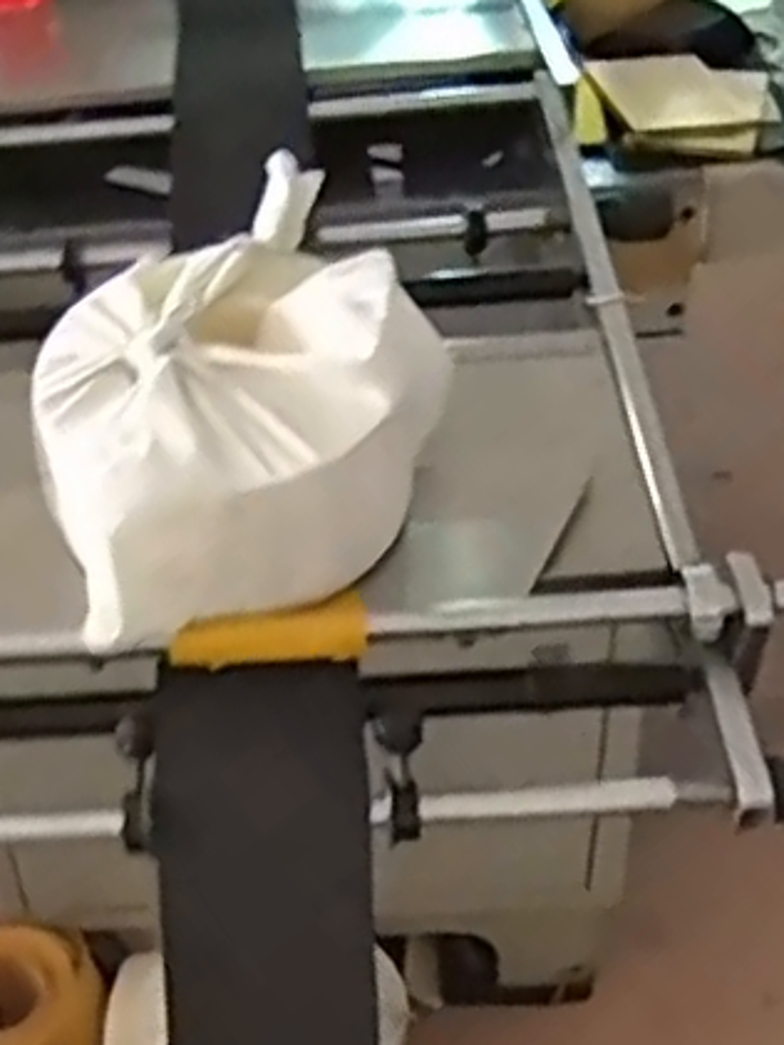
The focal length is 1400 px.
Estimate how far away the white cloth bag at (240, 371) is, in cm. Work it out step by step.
Edge pixels: (83, 633), (450, 357)
Physical size ≈ 19.4 cm
Size in pixels = √((450 - 83)² + (633 - 357)²) = 459 px
Distance = focal length × physical size / size in pixels = 1400 × 19.4 / 459 = 59.2 cm
